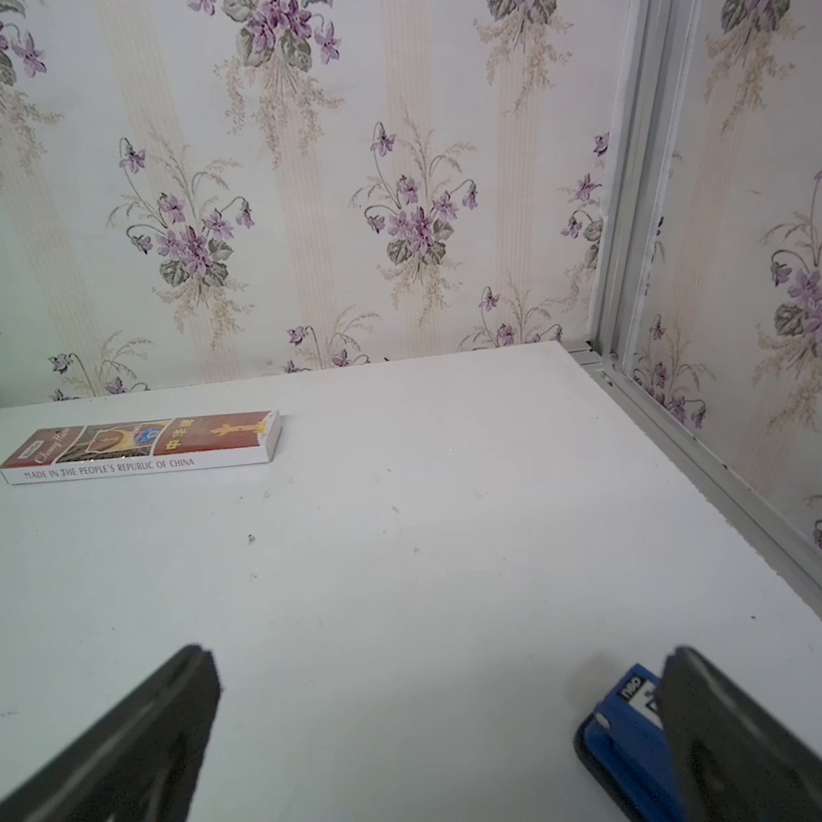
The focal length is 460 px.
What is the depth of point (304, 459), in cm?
35.4
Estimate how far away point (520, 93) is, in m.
0.431
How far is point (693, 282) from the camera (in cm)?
42.9
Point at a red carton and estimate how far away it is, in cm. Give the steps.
Position in the image: (187, 442)
Opposite edges: (8, 458), (279, 435)
Span in pixels = sqrt((279 - 8)**2 + (458 - 435)**2) = 272 px
Actual span ~ 19.6 cm
Distance from the camera = focal length * actual span / span in pixels = 460 * 19.6 / 272 = 33.1 cm
